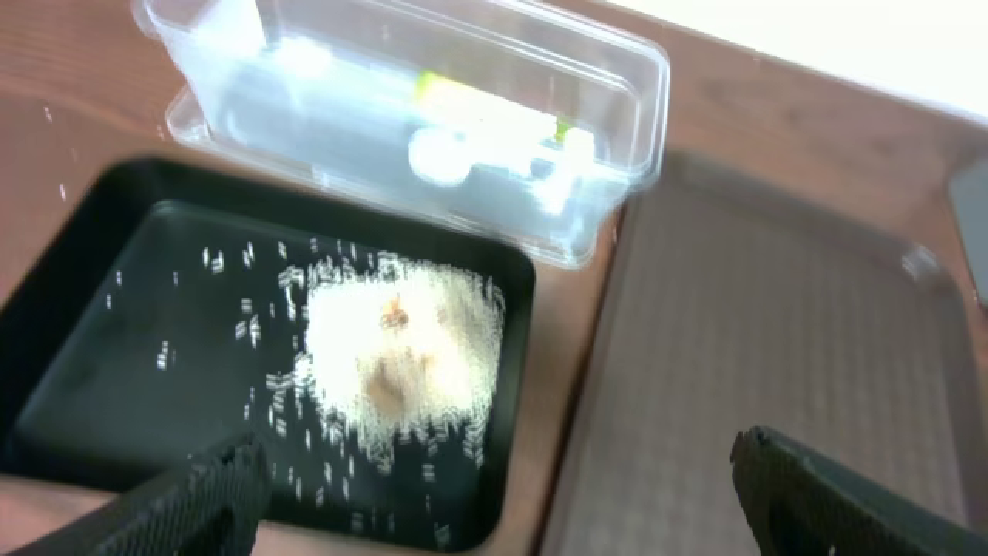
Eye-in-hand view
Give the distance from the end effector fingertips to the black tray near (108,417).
The fingertips are 28.2cm from the black tray near (108,417).

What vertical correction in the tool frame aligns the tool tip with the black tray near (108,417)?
For the arm to point straight at the black tray near (108,417), its up/down shift in the tool frame is 11.7cm down.

